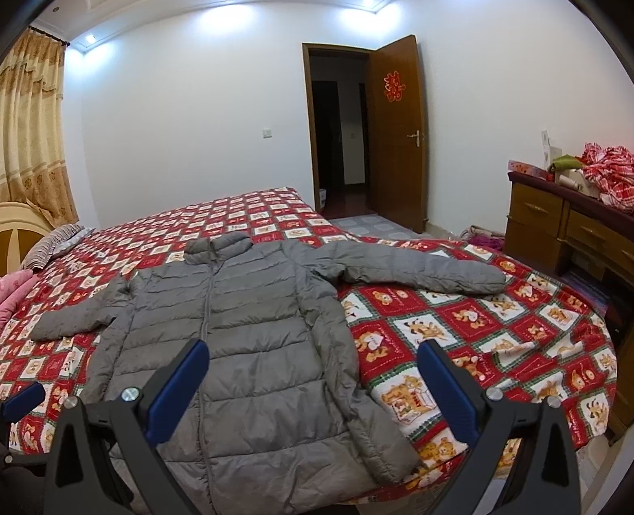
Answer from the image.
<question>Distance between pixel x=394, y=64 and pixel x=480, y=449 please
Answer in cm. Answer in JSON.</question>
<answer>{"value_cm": 283.6}</answer>
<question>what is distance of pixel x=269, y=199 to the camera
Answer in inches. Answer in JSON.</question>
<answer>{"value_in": 50.4}</answer>
